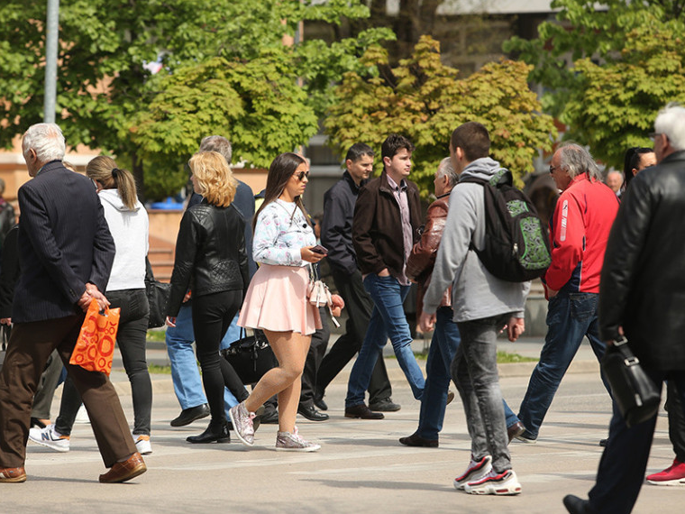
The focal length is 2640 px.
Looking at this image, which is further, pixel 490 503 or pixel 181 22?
pixel 181 22

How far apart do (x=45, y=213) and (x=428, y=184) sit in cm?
2173

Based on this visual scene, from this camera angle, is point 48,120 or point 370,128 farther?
point 370,128

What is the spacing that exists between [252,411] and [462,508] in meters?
4.38

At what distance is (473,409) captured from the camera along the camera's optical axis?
14207mm

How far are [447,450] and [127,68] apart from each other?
25100 mm

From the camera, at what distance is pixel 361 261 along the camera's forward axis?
20156 mm

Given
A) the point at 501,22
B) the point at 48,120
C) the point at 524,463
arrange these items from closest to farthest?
the point at 524,463 → the point at 48,120 → the point at 501,22

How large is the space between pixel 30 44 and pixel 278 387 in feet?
85.4

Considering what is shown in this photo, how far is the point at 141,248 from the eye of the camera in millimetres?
17319

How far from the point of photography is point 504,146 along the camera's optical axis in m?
35.7

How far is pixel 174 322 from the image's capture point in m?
18.5

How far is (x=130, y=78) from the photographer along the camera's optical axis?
42487mm

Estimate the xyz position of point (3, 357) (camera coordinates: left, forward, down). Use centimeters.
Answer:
(251, 1954, 74)

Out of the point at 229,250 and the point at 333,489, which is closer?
the point at 333,489

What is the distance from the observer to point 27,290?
1435 centimetres

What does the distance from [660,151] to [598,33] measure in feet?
121

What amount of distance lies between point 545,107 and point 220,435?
30195 millimetres

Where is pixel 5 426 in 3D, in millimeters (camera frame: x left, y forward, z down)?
(1837, 14439, 927)

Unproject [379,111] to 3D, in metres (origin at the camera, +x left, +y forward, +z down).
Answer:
(-0.52, 36.65, -2.02)

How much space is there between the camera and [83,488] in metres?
14.3

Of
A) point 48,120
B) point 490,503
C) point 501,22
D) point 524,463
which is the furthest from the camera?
point 501,22

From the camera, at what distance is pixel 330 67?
43.1m
